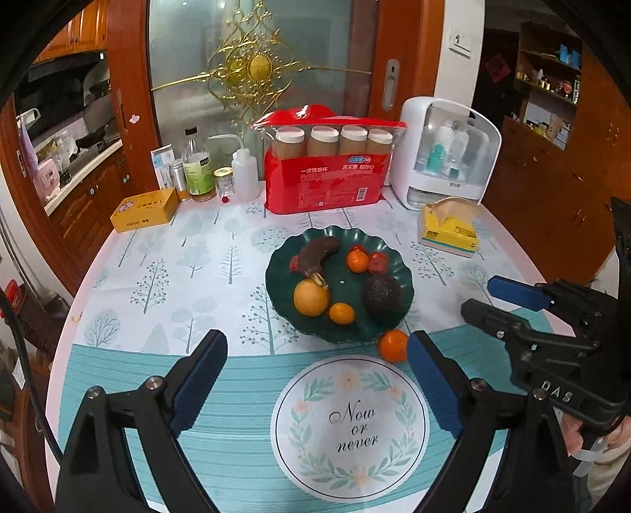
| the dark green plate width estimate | 239 mm |
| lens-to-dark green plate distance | 400 mm |
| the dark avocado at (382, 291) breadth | 58 mm |
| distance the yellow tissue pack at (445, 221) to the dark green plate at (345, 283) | 264 mm |
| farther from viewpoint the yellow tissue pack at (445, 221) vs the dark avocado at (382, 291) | The yellow tissue pack |
